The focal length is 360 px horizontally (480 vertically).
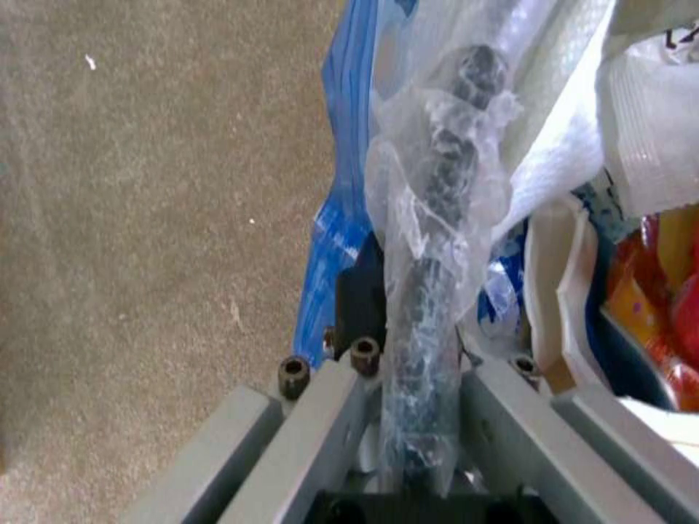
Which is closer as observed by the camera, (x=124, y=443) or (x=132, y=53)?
(x=124, y=443)

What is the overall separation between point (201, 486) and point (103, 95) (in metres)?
0.46

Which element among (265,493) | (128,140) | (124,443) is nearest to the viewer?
(265,493)

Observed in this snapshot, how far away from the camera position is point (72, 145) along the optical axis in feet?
1.32

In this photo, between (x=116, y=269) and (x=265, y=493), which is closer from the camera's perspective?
(x=265, y=493)

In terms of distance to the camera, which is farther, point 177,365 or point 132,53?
point 132,53

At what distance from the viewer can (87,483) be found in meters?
0.36

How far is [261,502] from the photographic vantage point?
0.211ft

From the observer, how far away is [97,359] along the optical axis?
1.231ft

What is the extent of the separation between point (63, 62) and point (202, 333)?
294mm

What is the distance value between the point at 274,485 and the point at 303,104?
0.40 meters

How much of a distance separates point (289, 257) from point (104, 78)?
27.1cm

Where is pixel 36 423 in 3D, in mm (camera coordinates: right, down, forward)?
(-324, 126, 364)

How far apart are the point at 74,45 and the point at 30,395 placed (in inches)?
11.85

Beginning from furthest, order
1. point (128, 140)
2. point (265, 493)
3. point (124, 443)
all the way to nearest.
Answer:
point (128, 140) → point (124, 443) → point (265, 493)

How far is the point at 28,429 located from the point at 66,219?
0.17 meters

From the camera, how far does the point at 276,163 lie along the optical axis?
41.2 centimetres

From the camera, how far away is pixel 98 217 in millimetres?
393

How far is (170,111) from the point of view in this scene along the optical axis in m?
0.41

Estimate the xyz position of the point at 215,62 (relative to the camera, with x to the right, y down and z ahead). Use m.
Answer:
(-0.159, -0.179, 0.423)

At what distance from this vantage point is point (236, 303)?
391 millimetres

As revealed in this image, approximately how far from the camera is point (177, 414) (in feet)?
1.22

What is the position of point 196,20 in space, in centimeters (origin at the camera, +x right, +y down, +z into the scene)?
(-18.3, -22.0, 42.7)
